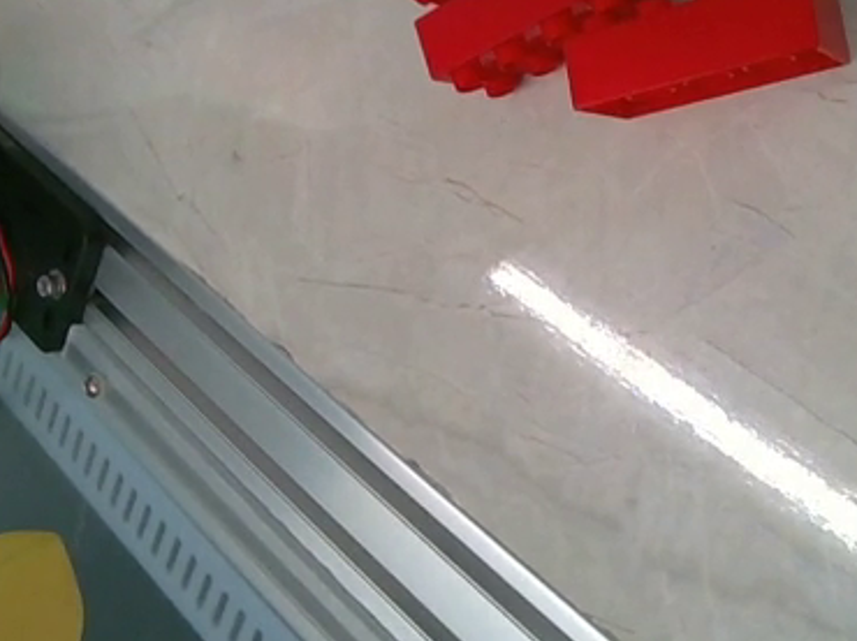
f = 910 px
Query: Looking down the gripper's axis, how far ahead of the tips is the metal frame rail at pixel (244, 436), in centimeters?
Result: Approx. 21 centimeters
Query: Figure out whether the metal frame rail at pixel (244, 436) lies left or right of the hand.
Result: Left
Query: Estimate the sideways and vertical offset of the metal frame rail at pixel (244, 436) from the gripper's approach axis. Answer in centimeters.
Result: Left by 11 centimeters / down by 16 centimeters
